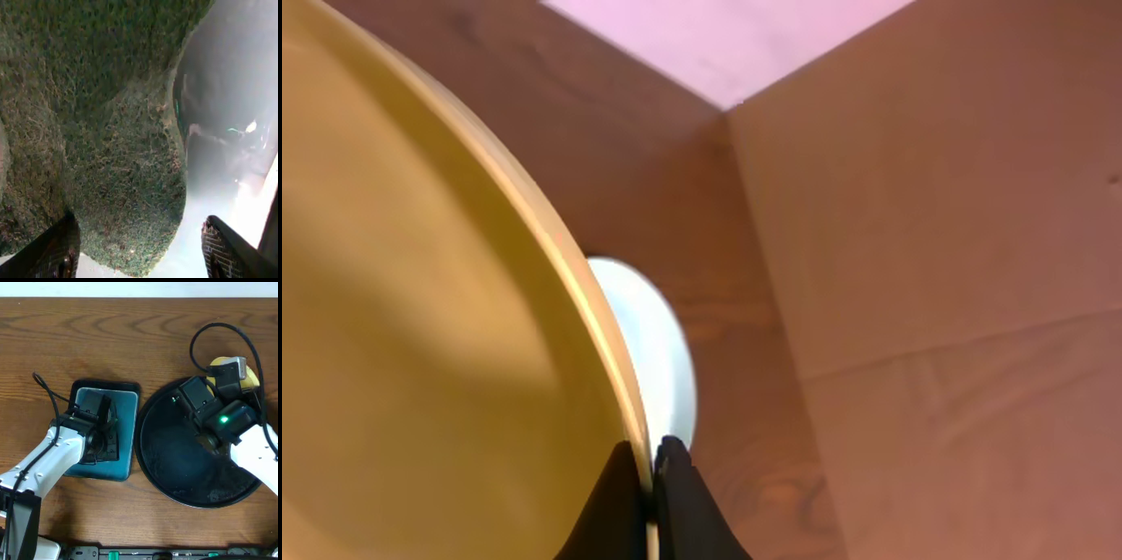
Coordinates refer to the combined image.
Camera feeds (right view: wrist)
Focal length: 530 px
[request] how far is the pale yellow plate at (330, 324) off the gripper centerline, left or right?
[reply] Left 7.0 centimeters.
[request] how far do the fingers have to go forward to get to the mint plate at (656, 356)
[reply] 32.8 centimeters.
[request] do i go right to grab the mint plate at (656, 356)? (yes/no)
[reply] Yes.
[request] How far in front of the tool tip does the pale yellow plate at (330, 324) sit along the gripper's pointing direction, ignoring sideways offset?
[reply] 3.4 centimeters.
